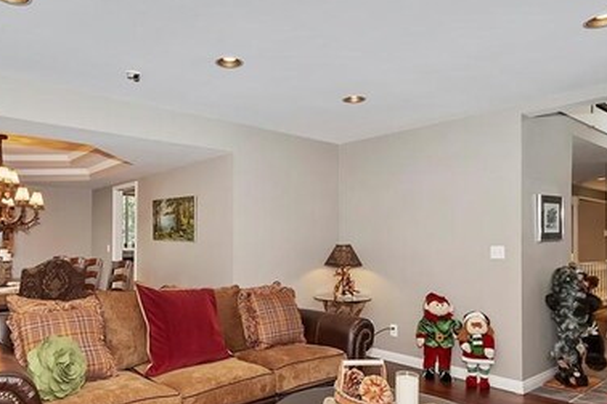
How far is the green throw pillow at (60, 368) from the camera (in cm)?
236.1
